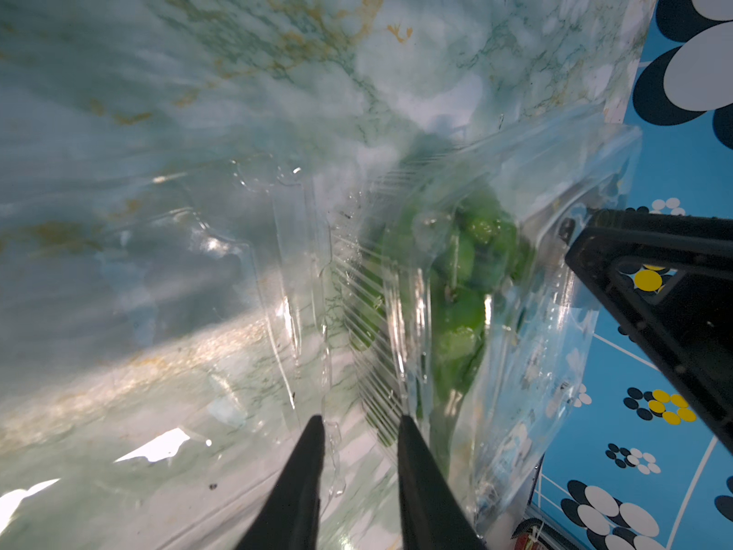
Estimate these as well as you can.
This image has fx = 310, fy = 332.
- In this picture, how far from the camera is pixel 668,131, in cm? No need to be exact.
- 37 centimeters.
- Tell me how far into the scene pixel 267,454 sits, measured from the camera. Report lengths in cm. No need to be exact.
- 14 centimeters.
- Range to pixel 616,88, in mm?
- 311 millimeters.
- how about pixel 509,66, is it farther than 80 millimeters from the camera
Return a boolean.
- True
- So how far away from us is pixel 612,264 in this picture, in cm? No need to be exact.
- 12 centimeters.
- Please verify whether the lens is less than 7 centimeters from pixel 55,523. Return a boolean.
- False
